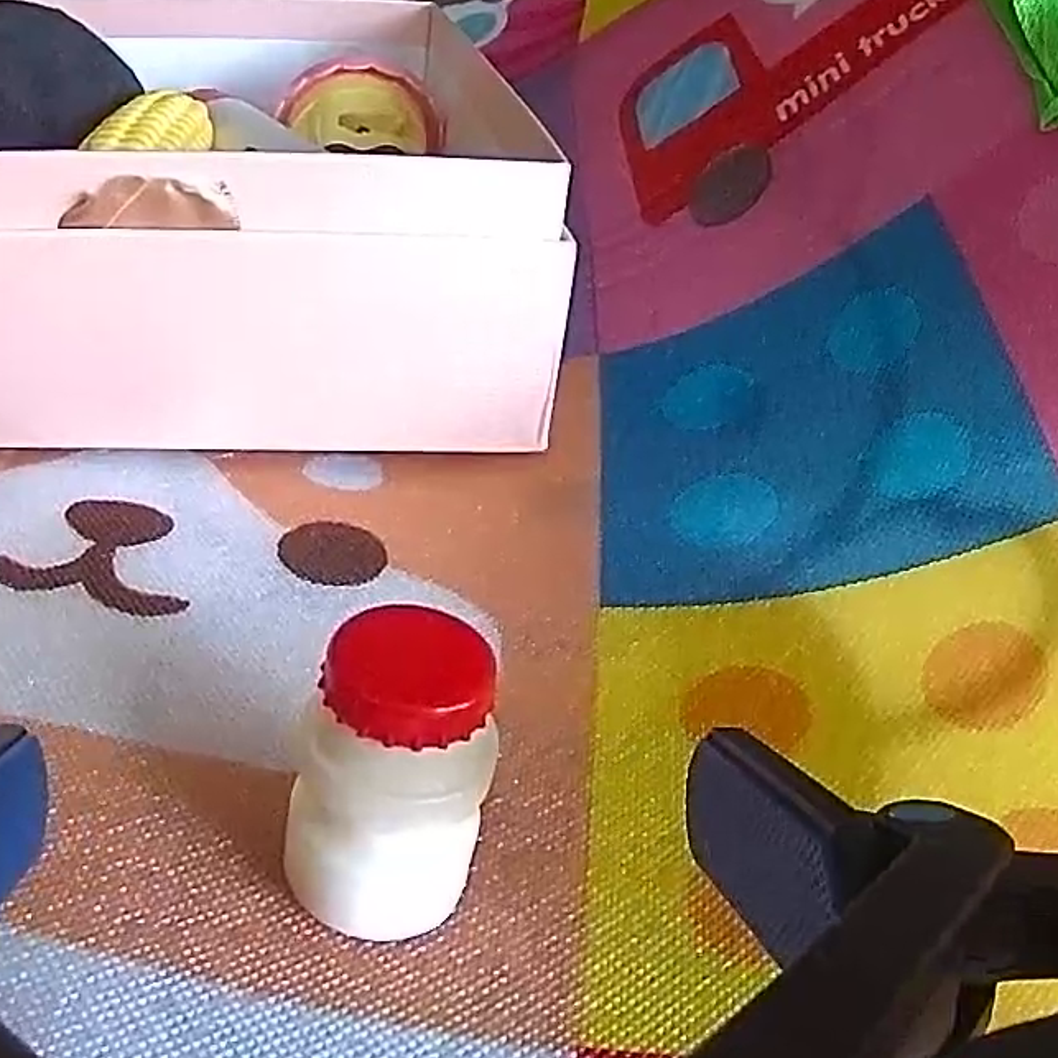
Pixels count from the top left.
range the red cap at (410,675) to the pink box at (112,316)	0.134 meters
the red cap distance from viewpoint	0.147 meters
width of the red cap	0.021 meters
